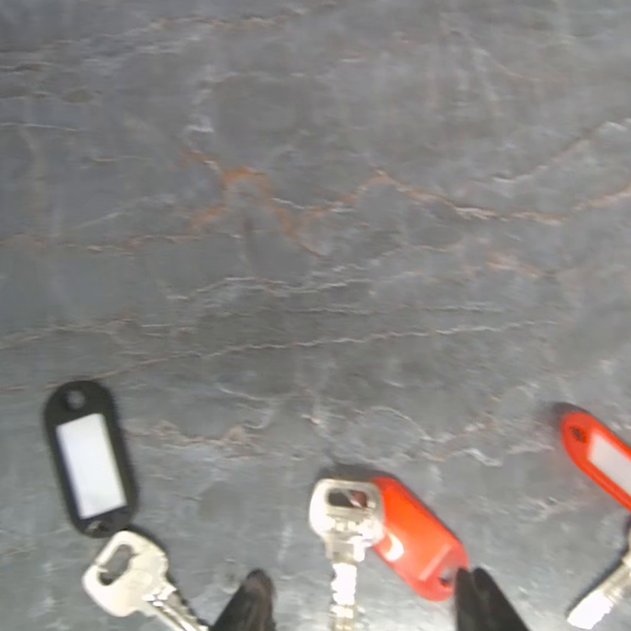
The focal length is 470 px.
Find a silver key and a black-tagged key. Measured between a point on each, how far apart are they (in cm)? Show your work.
Silver key: pixel (348, 502), depth ≈ 15.9 cm
Black-tagged key: pixel (84, 432), depth ≈ 15.4 cm
Difference across the image ≈ 9.0 cm
Depth difference = 15.9 - 15.4 = 0.5 cm
Straight-line distance = √(difference across the image² + depth difference²) = √(9.0² + 0.5²) = 9.0 cm
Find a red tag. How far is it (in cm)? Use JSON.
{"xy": [612, 464], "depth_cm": 16.3}
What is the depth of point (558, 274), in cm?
17.1
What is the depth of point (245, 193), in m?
0.162
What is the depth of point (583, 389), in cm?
17.2
